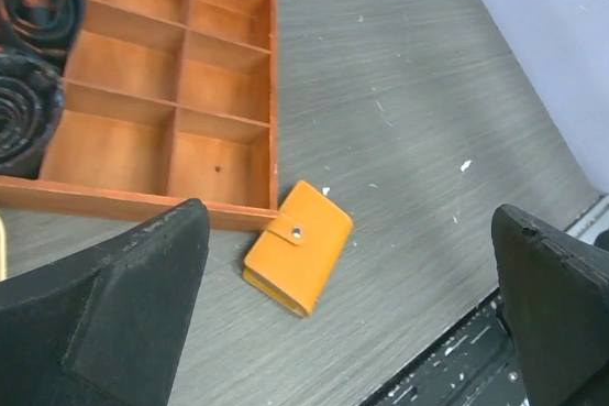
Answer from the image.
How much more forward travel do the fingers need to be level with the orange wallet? Approx. 11.0 cm.
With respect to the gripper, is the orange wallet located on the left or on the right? Left.
